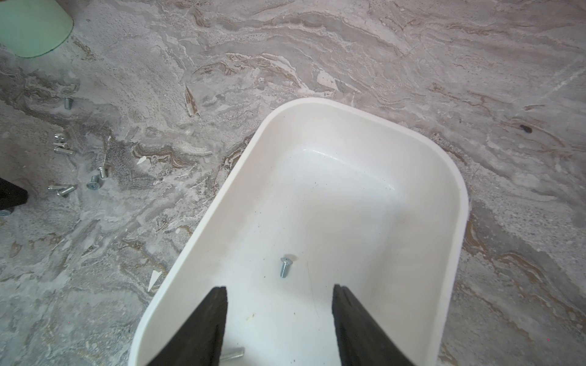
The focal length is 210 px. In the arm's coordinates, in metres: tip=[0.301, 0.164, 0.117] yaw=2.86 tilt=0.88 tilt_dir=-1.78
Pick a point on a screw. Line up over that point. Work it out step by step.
Screw: at (287, 262)
Spot straight below the gripper: (292, 287)
Gap right in the picture ≈ -0.004 m
Gap up in the picture ≈ 0.020 m
Picture right, in the arm's axes = (cos(yaw), sin(yaw)) = (cos(2.86), sin(2.86)) = (-0.961, 0.278)
Picture up, in the arm's axes = (-sin(yaw), cos(yaw)) = (-0.278, -0.961)
Move = gap right × picture right + gap up × picture up = -0.004 × (-0.961, 0.278) + 0.020 × (-0.278, -0.961) = (-0.002, -0.020) m
Target = tip + move = (0.301, 0.164) + (-0.002, -0.020) = (0.299, 0.144) m
Length of the move = √((-0.002)² + (-0.020)²) = 0.02010 m
Already lined up (within 0.02 m)? 0.02010 ≥ 0.02, so no
